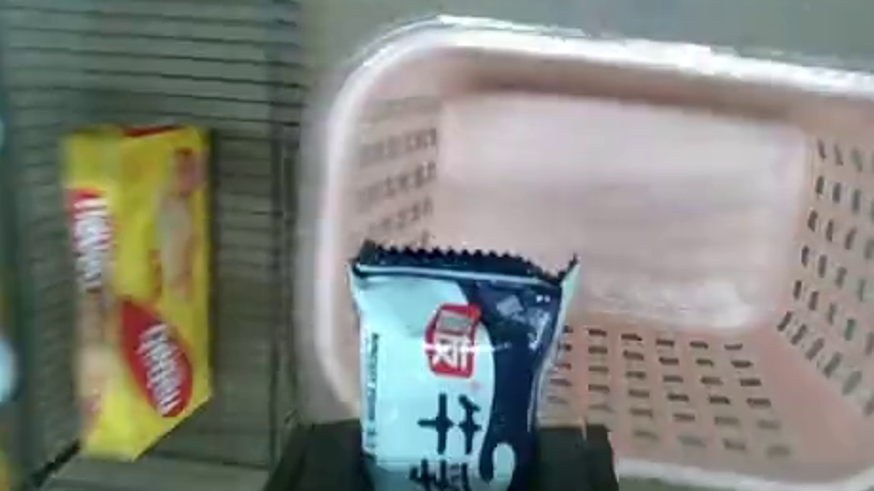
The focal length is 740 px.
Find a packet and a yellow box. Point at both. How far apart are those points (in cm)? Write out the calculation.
Packet: pixel (454, 421), depth ≈ 11.9 cm
Yellow box: pixel (138, 288), depth ≈ 44.6 cm
Offset across the image ≈ 21.4 cm
Depth offset = 44.6 - 11.9 = 32.7 cm
Straight-line distance = √(offset across the image² + depth offset²) = √(21.4² + 32.7²) = 39.1 cm
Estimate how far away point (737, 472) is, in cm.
34.5
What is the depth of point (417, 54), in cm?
31.2
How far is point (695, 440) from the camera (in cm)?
37.1
